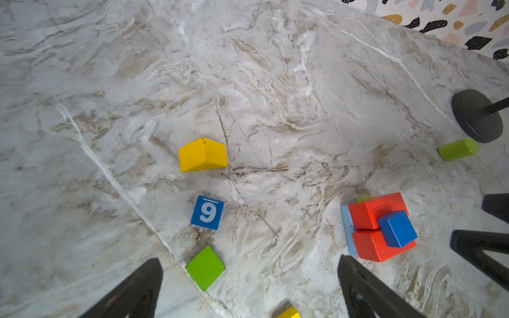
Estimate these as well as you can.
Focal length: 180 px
<question>Would the camera flash's light be weaker by the time it reached the yellow brick at (203, 154) than at the green cylinder at (457, 149)?</question>
<answer>No</answer>
<question>If this photo were printed on clear film and viewed from the front, would the green cube at (205, 267) be on the right or left of the green cylinder at (457, 149)?</question>
<answer>Left</answer>
<question>Sideways bump of the yellow brick at (203, 154) with the gripper: trailing edge is right or left, camera view?</question>
<answer>Right</answer>
<question>After mirroring the image left-to-right, would the yellow brick at (203, 154) sit to the left or right of the green cylinder at (457, 149)?</question>
<answer>Right</answer>
<question>If the photo is rotated 90 degrees clockwise, which ends up farther right: the green cube at (205, 267) or the yellow brick at (203, 154)?</question>
<answer>The yellow brick</answer>
